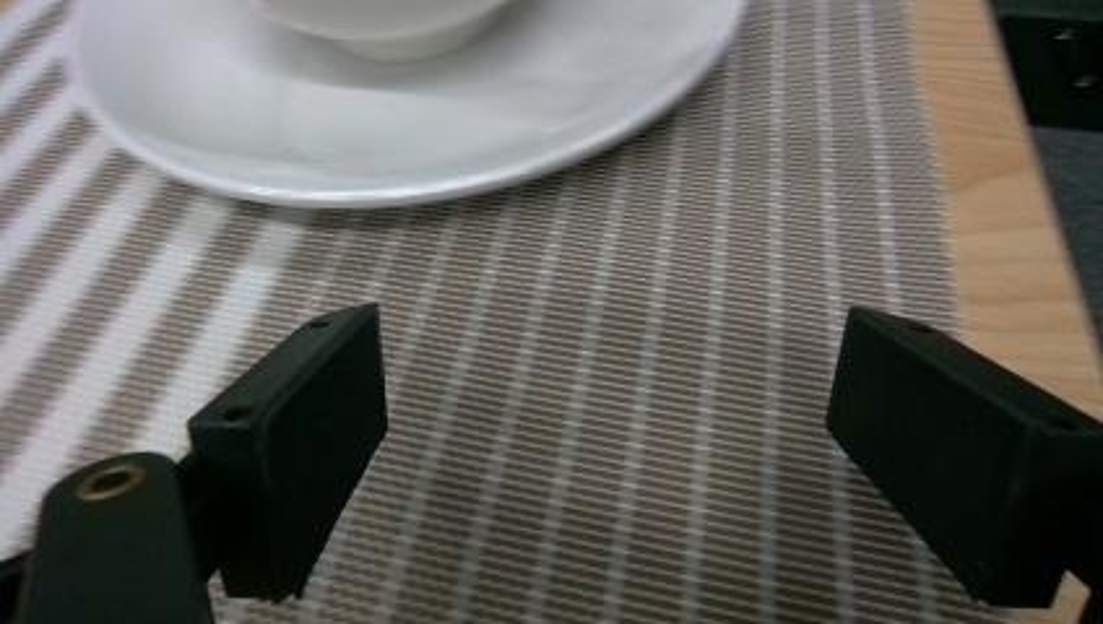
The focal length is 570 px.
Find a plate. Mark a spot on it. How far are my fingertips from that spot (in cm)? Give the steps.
Where the fingertips would meet: pixel (595, 344), depth ≈ 11.2 cm
Plate: pixel (391, 118), depth ≈ 15.9 cm
Forward = object depth - fingertip depth = 15.9 - 11.2 = 4.7 cm
Right of the fingertips ≈ -5.4 cm
Down from the fingertips ≈ -6.1 cm
Straight-line distance = √(forward² + right² + down²) = √(4.7² + (-5.4)² + (-6.1)²) = 9.4 cm
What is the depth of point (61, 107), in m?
0.171
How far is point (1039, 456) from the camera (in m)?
0.061
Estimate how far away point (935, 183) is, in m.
0.147
